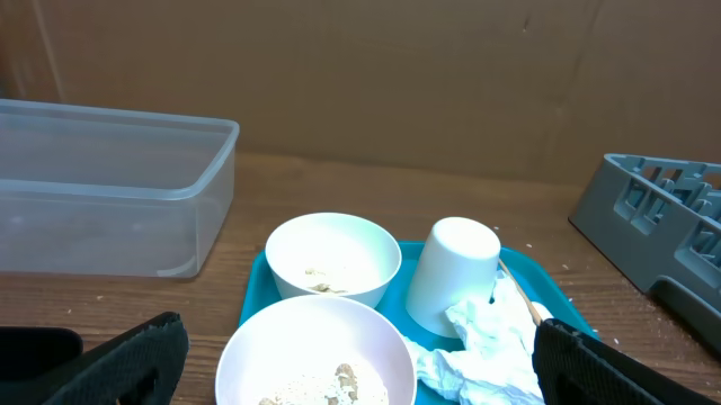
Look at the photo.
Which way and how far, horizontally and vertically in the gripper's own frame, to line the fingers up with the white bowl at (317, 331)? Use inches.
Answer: left by 1.2, down by 4.8
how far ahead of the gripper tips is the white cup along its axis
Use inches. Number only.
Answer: 6.4
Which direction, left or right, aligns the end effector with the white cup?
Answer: right
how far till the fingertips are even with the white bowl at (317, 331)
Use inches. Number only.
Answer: 4.7
